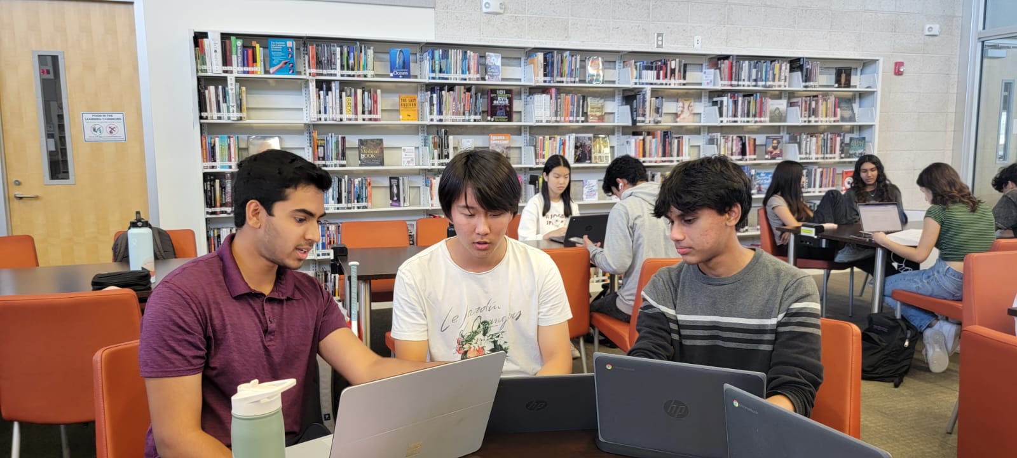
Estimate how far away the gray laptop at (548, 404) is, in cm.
123.3
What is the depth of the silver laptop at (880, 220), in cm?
428.1
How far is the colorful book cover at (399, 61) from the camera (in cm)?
503.9
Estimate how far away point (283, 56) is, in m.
4.738
